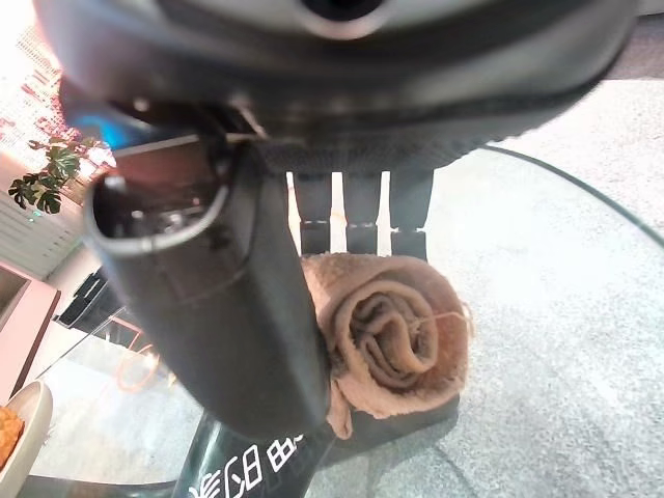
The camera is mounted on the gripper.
- What depth does the camera see the point at <541, 475> at?
A: 36.9 cm
B: 25.3 cm
C: 53.7 cm
- A
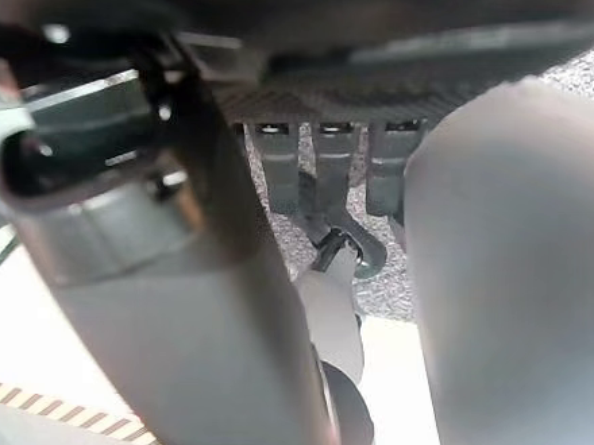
- What depth does the camera see the point at <338, 371> at?
A: 18.8 cm
B: 35.7 cm
- B
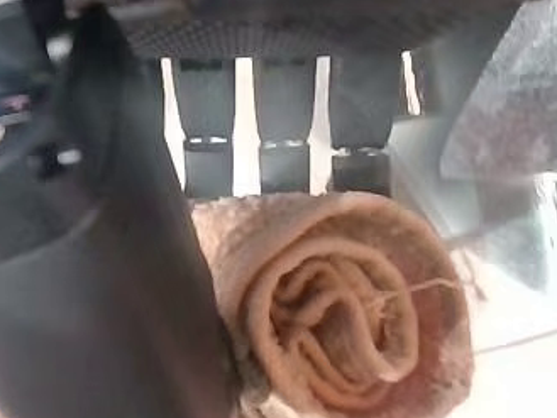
- What depth does the camera see the point at <143, 319> at?
A: 57.2 cm
B: 28.6 cm
C: 14.3 cm
D: 7.2 cm
- D
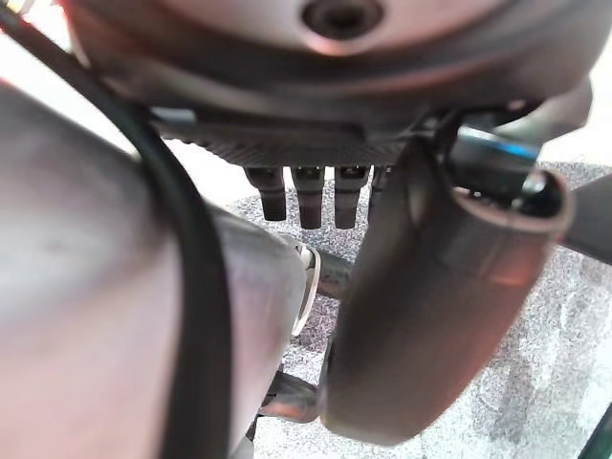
- What depth does the camera see the point at <537, 182> at?
A: 8.8 cm
B: 5.8 cm
- B
